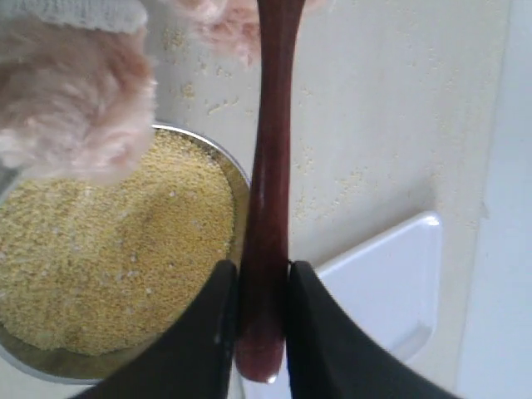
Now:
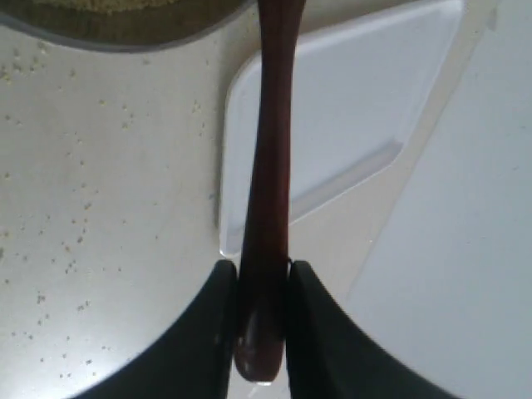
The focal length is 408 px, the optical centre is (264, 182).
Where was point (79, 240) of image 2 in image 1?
out of view
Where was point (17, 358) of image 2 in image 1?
out of view
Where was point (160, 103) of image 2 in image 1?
hidden
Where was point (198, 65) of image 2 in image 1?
hidden
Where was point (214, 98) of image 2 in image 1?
hidden
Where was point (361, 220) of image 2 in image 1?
out of view
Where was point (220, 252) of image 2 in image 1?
out of view
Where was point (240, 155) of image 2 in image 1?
hidden
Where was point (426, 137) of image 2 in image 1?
[467, 311]
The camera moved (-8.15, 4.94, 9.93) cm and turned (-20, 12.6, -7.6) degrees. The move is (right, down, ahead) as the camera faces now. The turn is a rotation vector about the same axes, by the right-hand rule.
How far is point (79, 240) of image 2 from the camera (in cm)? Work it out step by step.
In image 1: out of view, so can't triangulate
Depth ~ 24.3 cm
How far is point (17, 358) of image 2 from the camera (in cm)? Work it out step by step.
In image 1: out of view, so can't triangulate
Depth ~ 26.7 cm
